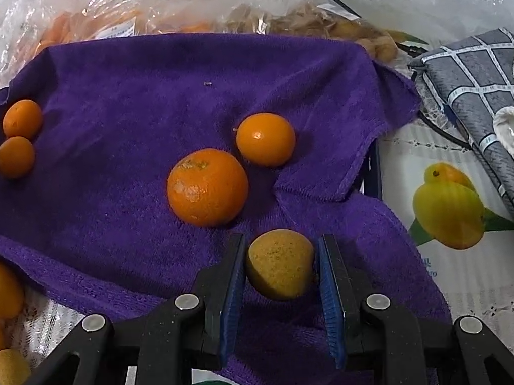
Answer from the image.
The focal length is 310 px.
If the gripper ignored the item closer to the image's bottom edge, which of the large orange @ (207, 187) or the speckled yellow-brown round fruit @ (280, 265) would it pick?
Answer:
the large orange
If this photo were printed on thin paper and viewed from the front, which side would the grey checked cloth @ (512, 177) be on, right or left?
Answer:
right
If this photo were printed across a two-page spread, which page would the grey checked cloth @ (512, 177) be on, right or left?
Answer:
right
